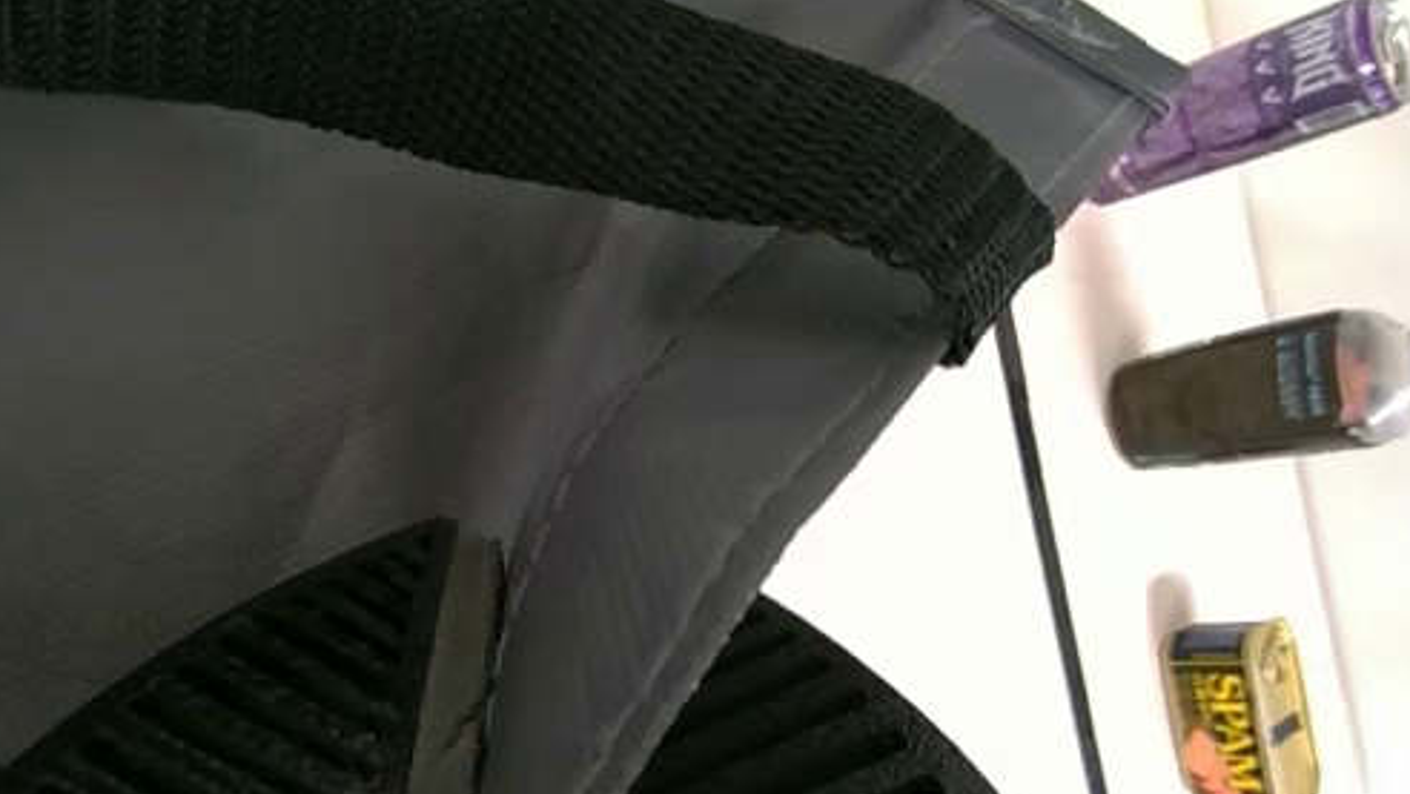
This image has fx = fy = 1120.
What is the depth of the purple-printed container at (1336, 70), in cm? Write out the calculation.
Real size ~ 5.3 cm
Edge pixels: (1230, 50), (1265, 154)
Size in the image = sqrt((1265 - 1230)**2 + (154 - 50)**2) = 110 px
Depth = focal length * real size / size in the image = 1120 * 5.3 / 110 = 54.0 cm
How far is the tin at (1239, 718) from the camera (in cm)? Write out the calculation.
Real size ~ 6.7 cm
Edge pixels: (1172, 730), (1305, 707)
Size in the image = sqrt((1305 - 1172)**2 + (730 - 707)**2) = 135 px
Depth = focal length * real size / size in the image = 1120 * 6.7 / 135 = 55.6 cm
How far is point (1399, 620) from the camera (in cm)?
69.0
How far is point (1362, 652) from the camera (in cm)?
71.1
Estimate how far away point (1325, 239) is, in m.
0.689
